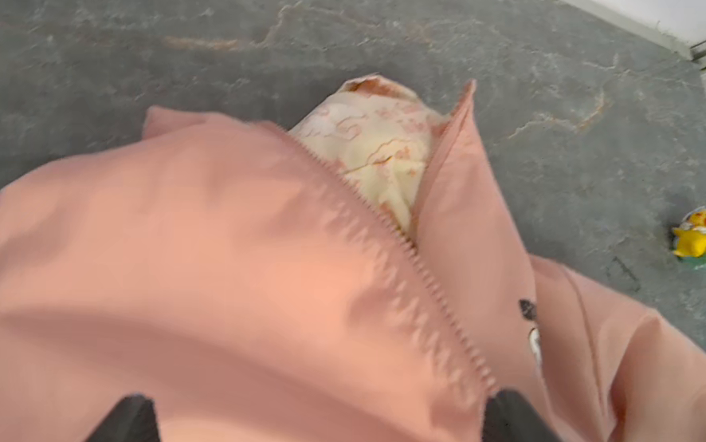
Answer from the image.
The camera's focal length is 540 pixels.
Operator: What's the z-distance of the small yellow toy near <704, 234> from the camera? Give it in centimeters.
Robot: 59.8 cm
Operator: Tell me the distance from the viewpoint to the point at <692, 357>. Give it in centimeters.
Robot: 43.1 cm
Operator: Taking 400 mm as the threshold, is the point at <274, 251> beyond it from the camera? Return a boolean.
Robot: false
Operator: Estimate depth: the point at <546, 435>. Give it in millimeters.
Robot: 86 mm
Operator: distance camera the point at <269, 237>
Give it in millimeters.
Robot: 238 mm
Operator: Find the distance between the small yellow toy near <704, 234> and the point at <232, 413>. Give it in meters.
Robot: 0.562 m
